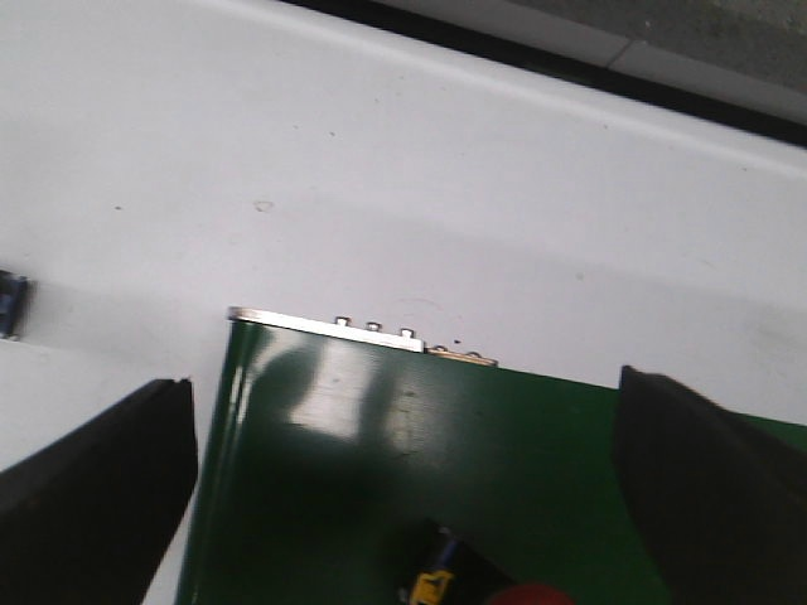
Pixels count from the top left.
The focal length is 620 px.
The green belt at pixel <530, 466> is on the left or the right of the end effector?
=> Right.
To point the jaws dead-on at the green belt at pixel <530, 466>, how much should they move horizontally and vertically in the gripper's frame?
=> Right 5.4 cm, down 9.3 cm.
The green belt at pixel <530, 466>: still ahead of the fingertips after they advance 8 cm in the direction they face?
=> Yes.
